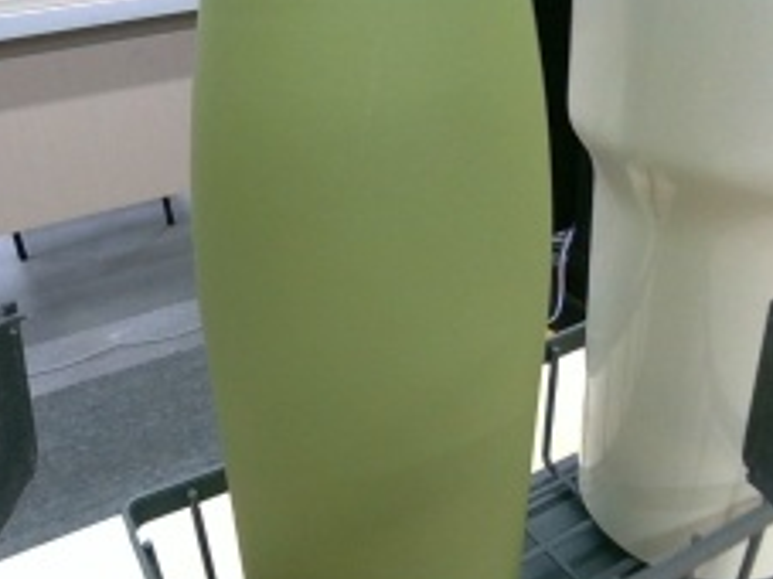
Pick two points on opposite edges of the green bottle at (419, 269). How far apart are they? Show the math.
True size ≈ 5.9 cm
Opposite edges: (199, 269), (549, 269)
Apparent size = 549 − 199 = 350 px
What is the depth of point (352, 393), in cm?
11.8
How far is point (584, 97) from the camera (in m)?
0.190
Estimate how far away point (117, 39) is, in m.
1.309
